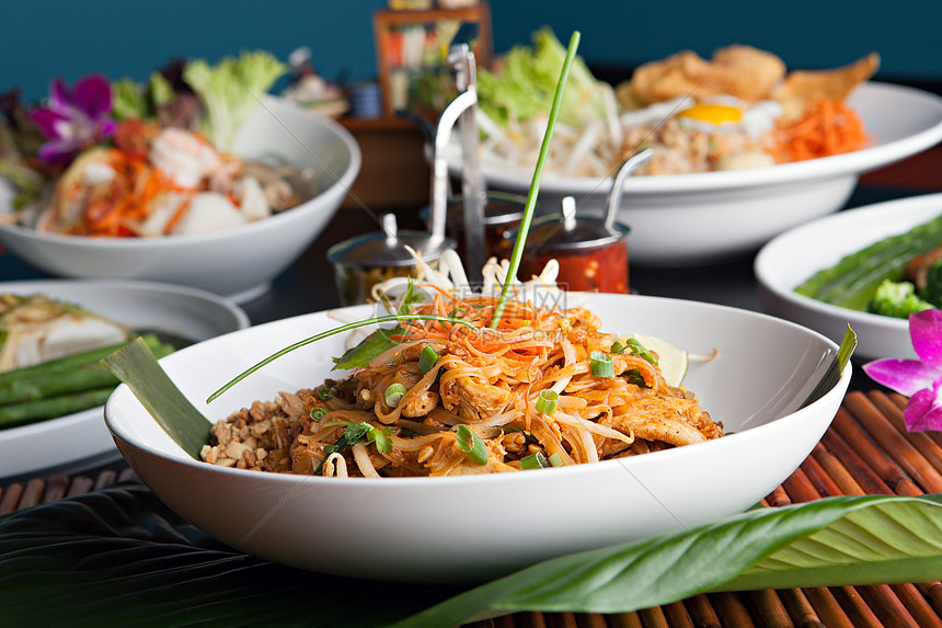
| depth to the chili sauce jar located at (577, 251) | 67.3 centimetres |
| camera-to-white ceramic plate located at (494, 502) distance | 44.3 centimetres |
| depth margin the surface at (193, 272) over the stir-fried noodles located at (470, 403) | 35.7 centimetres |
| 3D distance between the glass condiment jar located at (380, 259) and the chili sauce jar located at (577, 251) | 9.6 centimetres |
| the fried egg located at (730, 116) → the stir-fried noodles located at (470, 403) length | 49.0 centimetres |
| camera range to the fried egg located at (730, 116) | 92.1 centimetres |
